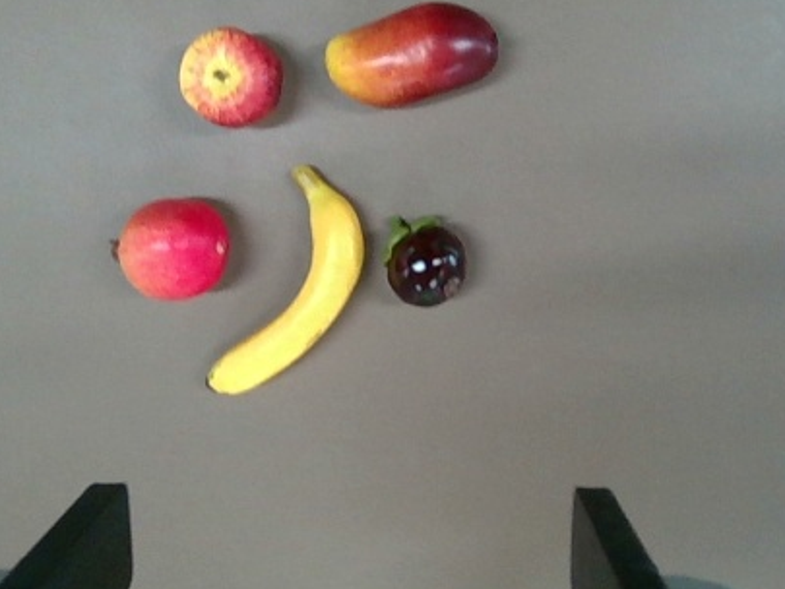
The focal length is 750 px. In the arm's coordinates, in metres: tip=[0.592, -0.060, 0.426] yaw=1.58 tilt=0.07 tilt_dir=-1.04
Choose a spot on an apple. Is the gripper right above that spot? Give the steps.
Apple: pixel (229, 68)
Spot straight below the gripper: (416, 264)
Offset right in the picture: about -0.124 m
Offset up in the picture: about 0.138 m
Picture right, in the arm's axes = (cos(yaw), sin(yaw)) = (cos(1.58), sin(1.58)) = (-0.009, 1.000)
Picture up, in the arm's axes = (-sin(yaw), cos(yaw)) = (-1.000, -0.009)
Move = offset right * picture right + offset up * picture up = -0.124 * (-0.009, 1.000) + 0.138 * (-1.000, -0.009) = (-0.137, -0.125) m
New position = tip + move = (0.592, -0.060) + (-0.137, -0.125) = (0.455, -0.185) m
Length of the move = sqrt((-0.137)^2 + (-0.125)^2) = 0.185 m
Lined up (within 0.02 m)? 0.185 >= 0.02, so no
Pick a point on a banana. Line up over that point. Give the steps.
Banana: pixel (278, 345)
Spot straight below the gripper: (416, 264)
Offset right in the picture: about -0.107 m
Offset up in the picture: about -0.064 m
Picture right, in the arm's axes = (cos(yaw), sin(yaw)) = (cos(1.58), sin(1.58)) = (-0.009, 1.000)
Picture up, in the arm's axes = (-sin(yaw), cos(yaw)) = (-1.000, -0.009)
Move = offset right * picture right + offset up * picture up = -0.107 * (-0.009, 1.000) + (-0.064) * (-1.000, -0.009) = (0.065, -0.106) m
New position = tip + move = (0.592, -0.060) + (0.065, -0.106) = (0.657, -0.166) m
Length of the move = sqrt(0.065^2 + (-0.106)^2) = 0.124 m
Lined up before the move (within 0.02 m)? 0.124 >= 0.02, so no
